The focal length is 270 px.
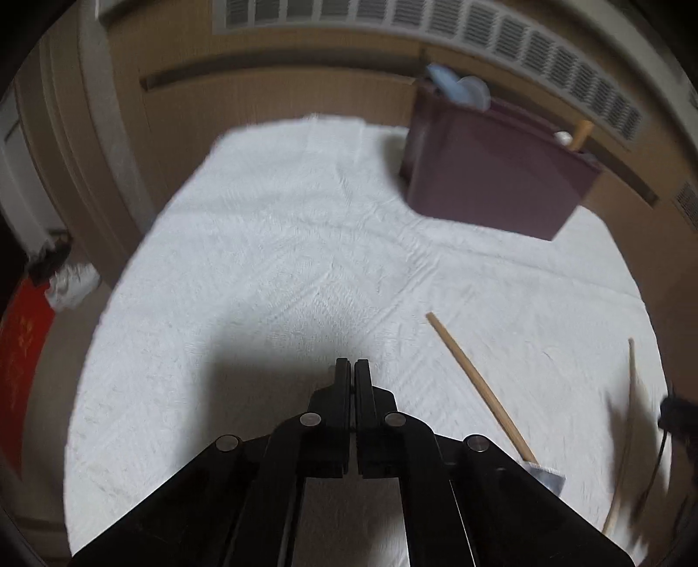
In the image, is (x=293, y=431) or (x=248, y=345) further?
(x=248, y=345)

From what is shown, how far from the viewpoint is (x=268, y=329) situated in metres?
0.14

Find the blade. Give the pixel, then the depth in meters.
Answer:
(545,475), 0.095 meters

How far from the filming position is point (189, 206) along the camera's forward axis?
18.4cm

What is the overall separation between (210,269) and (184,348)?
0.05 metres

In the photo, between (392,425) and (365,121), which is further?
(365,121)

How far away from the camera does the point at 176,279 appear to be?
14.6cm

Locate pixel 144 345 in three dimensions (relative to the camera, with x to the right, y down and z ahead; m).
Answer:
(-0.118, 0.029, 0.119)

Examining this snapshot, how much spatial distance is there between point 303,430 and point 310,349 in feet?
0.21

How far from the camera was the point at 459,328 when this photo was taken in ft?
0.49

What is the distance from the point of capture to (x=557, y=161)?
0.458ft

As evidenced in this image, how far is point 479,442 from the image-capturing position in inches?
2.54

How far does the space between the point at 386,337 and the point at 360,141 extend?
21.9 centimetres

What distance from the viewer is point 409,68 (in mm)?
206

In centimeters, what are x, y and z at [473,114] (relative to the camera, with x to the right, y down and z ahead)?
(7.7, -11.2, 12.6)

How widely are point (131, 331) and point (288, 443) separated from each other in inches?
5.13

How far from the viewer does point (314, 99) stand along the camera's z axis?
24.7cm
